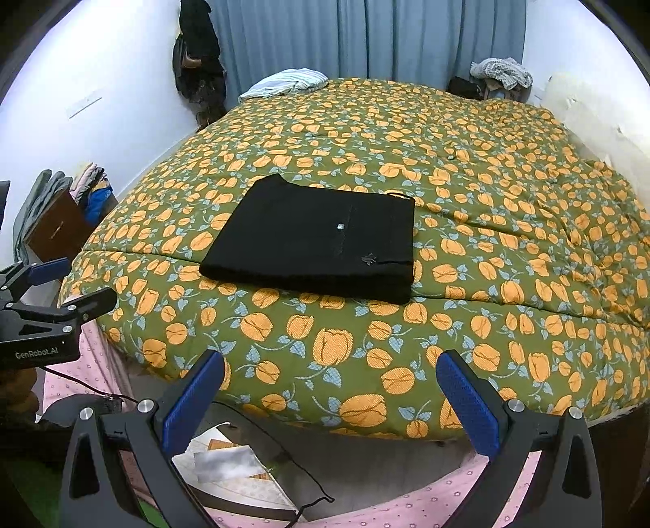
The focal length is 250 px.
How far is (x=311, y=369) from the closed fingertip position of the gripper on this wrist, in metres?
0.176

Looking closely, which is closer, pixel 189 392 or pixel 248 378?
pixel 189 392

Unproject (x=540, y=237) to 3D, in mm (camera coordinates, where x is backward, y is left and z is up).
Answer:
(-405, -471, 94)

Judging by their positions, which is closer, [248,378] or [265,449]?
[248,378]

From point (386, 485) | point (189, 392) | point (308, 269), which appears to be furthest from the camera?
point (386, 485)

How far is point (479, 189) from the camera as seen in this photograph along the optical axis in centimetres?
51.5

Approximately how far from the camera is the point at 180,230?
1.484 ft

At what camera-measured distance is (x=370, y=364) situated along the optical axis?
289 millimetres

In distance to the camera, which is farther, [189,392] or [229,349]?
[229,349]

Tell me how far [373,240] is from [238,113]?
1.084 m

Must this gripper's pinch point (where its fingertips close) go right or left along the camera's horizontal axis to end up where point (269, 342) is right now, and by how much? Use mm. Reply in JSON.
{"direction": "left", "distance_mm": 79}

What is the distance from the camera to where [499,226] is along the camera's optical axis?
1.422ft

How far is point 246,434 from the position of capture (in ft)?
2.087

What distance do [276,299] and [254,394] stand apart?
134 mm

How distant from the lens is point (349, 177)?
1.764 ft

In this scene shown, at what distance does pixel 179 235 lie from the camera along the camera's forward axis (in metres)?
0.445

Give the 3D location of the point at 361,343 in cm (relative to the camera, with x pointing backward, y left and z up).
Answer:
(-30.3, -3.9, -8.0)

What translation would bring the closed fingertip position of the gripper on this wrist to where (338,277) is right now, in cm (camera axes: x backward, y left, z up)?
(-21.0, -1.0, 3.9)

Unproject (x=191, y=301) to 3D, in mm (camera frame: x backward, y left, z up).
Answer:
(-346, 217, -35)

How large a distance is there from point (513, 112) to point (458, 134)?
64.4 cm

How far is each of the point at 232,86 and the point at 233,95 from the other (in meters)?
0.117

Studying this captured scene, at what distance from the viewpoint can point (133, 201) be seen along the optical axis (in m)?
0.588

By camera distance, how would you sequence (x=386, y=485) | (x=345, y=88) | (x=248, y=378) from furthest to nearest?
(x=345, y=88) → (x=386, y=485) → (x=248, y=378)

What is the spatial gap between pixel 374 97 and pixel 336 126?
52.7cm

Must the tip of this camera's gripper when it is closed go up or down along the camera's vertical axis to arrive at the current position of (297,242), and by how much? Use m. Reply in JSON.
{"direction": "up", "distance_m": 0.095}

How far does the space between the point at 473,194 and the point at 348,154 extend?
13.08 inches

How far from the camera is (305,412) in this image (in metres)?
0.278
